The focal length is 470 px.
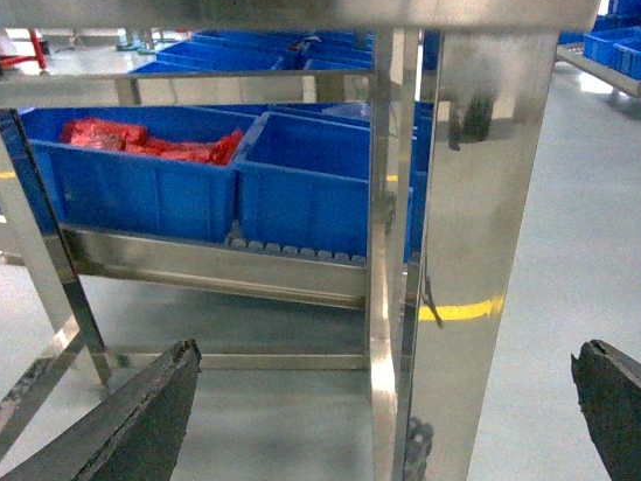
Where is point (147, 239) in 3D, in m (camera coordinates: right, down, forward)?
(-0.327, -0.001, 0.904)

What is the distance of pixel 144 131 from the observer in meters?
1.15

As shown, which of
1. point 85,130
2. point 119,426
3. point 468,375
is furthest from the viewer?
point 85,130

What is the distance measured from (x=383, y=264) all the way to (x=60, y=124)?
81.8 cm

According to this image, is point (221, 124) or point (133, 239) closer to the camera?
point (133, 239)

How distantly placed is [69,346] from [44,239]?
0.20m

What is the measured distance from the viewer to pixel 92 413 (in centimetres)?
8.0

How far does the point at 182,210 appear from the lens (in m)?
0.93

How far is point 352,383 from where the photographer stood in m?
1.00

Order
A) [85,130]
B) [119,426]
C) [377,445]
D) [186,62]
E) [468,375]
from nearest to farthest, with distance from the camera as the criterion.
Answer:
[119,426], [468,375], [377,445], [85,130], [186,62]

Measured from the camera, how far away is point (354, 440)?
0.88 meters

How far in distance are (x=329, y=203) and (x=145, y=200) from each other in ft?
1.17

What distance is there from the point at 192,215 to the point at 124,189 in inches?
5.19

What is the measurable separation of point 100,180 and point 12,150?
7.21 inches

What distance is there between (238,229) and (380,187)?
1.195 feet

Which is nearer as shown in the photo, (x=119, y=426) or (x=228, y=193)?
(x=119, y=426)

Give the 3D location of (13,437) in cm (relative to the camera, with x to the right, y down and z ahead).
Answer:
(-45.7, 29.4, 71.3)

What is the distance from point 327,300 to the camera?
0.95 metres

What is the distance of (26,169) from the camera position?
75.3 centimetres

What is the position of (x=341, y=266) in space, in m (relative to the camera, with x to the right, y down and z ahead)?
(0.042, 0.051, 0.909)

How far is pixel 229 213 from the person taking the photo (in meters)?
0.94

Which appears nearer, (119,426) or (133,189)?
(119,426)

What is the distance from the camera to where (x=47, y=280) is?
2.713ft
